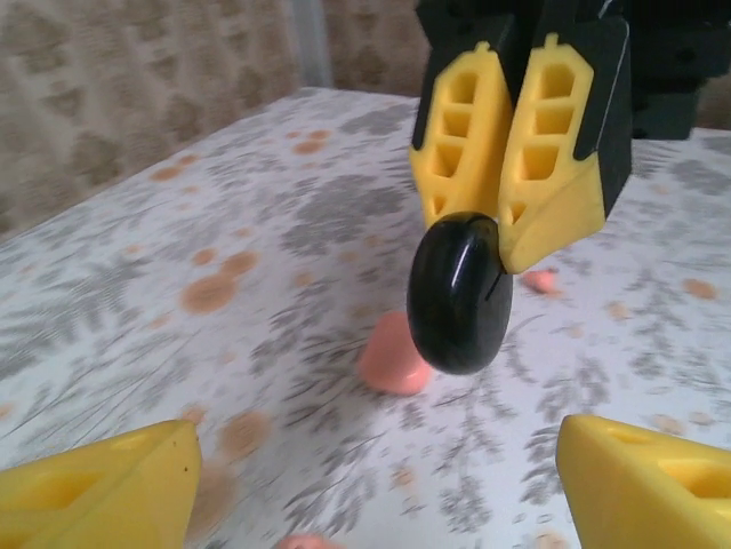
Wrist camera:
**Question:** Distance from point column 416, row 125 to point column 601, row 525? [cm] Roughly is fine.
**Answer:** 13 cm

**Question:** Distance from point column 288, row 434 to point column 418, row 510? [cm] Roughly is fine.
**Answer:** 9 cm

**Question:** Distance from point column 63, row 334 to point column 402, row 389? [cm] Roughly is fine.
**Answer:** 27 cm

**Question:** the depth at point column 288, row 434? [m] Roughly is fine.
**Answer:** 0.26 m

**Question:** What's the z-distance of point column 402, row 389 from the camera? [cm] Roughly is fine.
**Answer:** 26 cm

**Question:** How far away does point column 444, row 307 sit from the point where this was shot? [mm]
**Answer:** 117 mm

